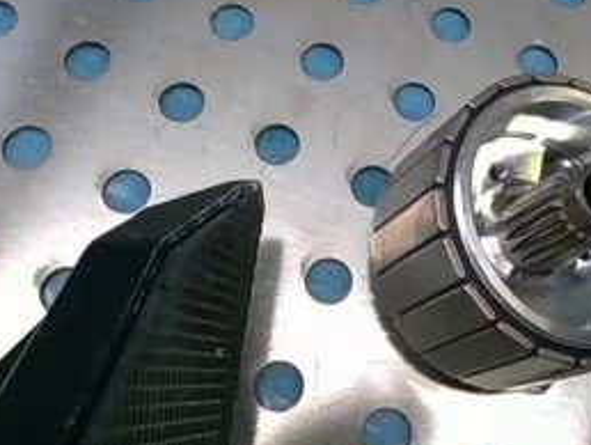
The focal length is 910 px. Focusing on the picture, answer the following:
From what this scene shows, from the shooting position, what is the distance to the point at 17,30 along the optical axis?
0.434 ft

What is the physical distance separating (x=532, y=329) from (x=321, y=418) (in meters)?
0.033

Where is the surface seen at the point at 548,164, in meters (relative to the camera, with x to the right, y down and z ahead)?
(0.030, -0.007, 0.103)

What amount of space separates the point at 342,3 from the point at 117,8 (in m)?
0.033

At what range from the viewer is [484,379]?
111 mm

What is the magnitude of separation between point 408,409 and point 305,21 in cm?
5.8

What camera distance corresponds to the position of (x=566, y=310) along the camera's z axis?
0.098 metres

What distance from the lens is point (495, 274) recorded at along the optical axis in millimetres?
98

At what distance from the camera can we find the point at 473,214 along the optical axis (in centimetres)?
9.9

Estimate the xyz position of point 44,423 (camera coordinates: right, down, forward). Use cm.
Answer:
(-1.7, 1.3, 6.6)

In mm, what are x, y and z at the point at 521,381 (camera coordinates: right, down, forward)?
(27, 19, 109)

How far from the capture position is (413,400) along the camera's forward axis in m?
0.120

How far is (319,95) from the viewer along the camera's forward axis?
0.132 m

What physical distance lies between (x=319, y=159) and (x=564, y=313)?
0.044 m

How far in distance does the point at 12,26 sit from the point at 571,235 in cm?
8.5

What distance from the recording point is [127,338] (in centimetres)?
7.2

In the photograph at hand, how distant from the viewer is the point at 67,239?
0.123 m
